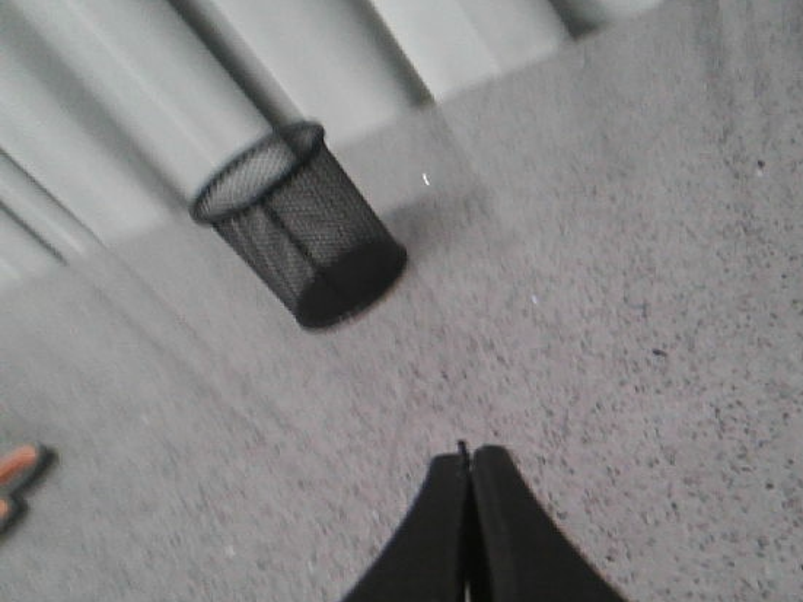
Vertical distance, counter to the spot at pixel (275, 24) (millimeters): 111
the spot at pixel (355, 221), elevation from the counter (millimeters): 43
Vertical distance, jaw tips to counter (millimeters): 122
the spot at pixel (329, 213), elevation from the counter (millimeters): 57
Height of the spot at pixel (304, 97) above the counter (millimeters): 47
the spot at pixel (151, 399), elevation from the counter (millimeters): 0
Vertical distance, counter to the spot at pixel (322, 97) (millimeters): 40
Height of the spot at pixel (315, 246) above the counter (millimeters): 47
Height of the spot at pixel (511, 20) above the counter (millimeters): 31
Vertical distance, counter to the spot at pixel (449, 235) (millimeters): 0
